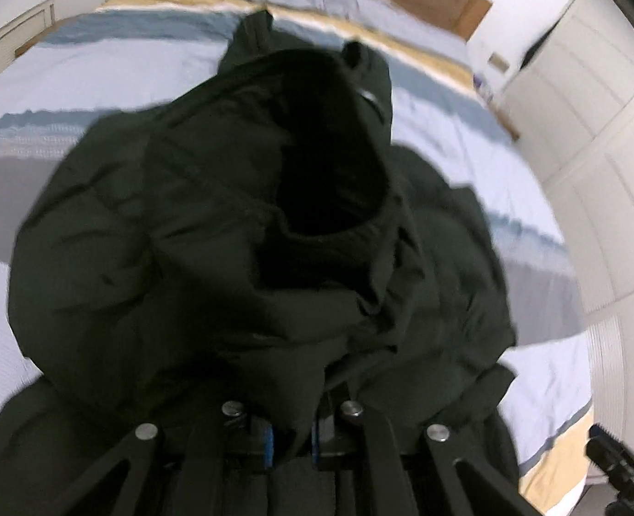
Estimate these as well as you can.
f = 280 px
How far from the camera would you say point (517, 158) is? Use centimetres. No need to be exact. Return JSON.
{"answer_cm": 75}
Distance of point (66, 293) from the lens? Use centimetres. No need to be exact. Return JSON.
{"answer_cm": 13}
Give the range difference of point (478, 332) relative to the black puffer jacket seen at (214, 255). Use centimetres. No need to be exact. Return JSON.
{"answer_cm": 13}
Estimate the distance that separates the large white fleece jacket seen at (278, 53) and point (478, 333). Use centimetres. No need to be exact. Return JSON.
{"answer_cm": null}
